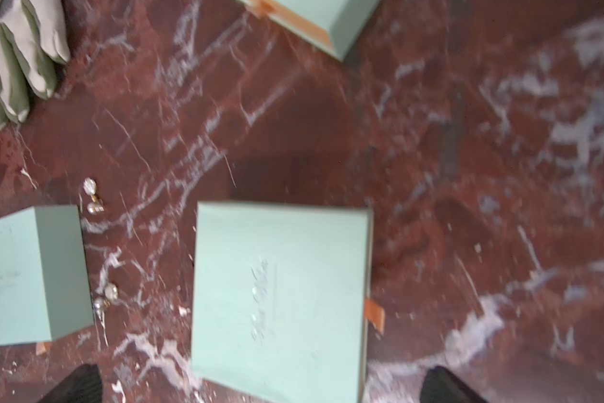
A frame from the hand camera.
Say the move that gets the fingers lined up with the marble located at [520, 114]. Roughly is fine. Spell it out.
right: twelve centimetres and up: five centimetres

Along the approach axis only, how far from the fingertips to the marble located at [520, 114]? Roughly is fine. Spell it out.
nine centimetres

